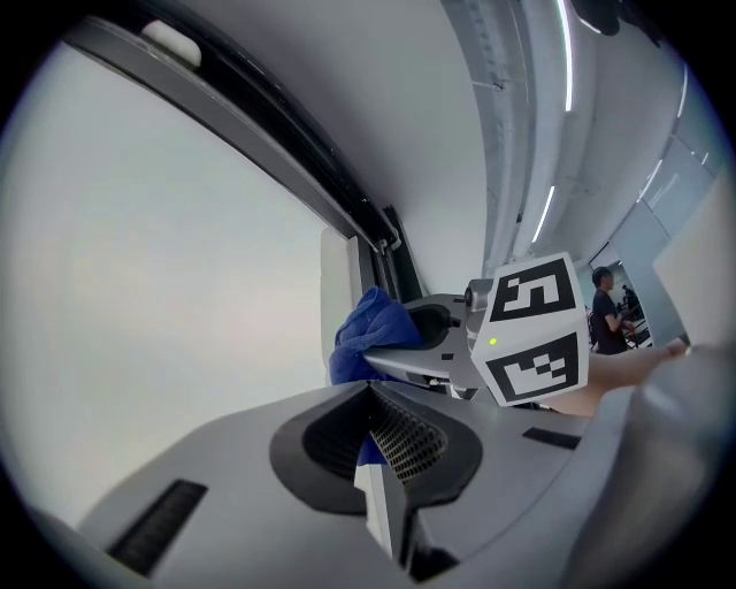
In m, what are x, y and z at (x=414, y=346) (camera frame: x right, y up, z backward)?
(0.041, -0.047, -0.153)

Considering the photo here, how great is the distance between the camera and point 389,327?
15.9cm

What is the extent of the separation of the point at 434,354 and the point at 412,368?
22 mm

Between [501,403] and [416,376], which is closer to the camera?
[501,403]

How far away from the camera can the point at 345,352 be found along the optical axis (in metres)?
0.17

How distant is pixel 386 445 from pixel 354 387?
41 mm

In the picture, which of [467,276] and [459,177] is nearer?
[459,177]

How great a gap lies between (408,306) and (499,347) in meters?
0.13

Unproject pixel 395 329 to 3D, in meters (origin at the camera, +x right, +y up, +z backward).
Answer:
(0.024, -0.033, -0.162)

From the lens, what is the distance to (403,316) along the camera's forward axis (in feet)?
0.55

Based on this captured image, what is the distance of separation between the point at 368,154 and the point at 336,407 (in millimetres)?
409

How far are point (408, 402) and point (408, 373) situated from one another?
0.220 feet

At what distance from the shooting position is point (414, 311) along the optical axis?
19.6 centimetres

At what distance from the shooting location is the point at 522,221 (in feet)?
2.25

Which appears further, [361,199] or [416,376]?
[361,199]

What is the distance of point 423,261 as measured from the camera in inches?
26.66

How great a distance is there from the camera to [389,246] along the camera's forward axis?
0.32 metres

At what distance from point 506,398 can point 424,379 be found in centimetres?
6.5

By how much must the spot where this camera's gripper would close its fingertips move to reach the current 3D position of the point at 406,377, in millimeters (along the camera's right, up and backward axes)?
(25, -21, -36)

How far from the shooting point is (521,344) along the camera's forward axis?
0.07 m

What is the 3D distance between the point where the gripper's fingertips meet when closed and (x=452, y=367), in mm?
56

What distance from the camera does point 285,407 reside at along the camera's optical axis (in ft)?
0.22

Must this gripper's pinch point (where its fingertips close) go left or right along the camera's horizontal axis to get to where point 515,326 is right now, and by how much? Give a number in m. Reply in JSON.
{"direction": "right", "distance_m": 0.071}

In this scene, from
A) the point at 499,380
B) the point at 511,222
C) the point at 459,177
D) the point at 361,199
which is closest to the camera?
the point at 499,380

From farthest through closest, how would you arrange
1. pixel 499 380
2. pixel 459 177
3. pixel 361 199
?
1. pixel 459 177
2. pixel 361 199
3. pixel 499 380

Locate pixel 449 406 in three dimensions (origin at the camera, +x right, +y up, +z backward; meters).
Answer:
(0.037, -0.052, -0.069)

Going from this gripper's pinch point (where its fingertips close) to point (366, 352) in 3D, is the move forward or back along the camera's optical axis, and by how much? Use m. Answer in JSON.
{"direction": "forward", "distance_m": 0.059}
